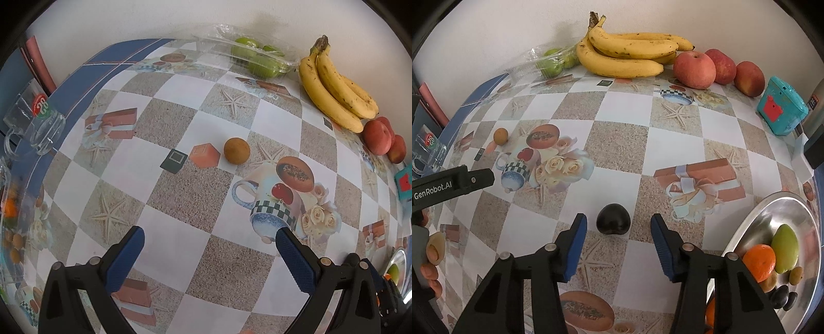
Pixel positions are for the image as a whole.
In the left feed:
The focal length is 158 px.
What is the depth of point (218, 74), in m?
0.209
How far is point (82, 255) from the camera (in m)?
0.113
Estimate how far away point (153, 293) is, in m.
0.110
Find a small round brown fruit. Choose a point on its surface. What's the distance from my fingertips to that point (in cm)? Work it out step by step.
Where the fingertips would meet: at (208, 222), depth ≈ 13.1 cm
Small round brown fruit: at (237, 153), depth ≈ 14.1 cm
Ahead = object depth − fingertip depth = 14.1 − 13.1 = 1.0 cm
Right of the fingertips ≈ 2.6 cm
Down from the fingertips ≈ -6.0 cm
Distance = √(ahead² + right² + down²) = √(1.0² + 2.6² + (-6.0)²) = 6.6 cm
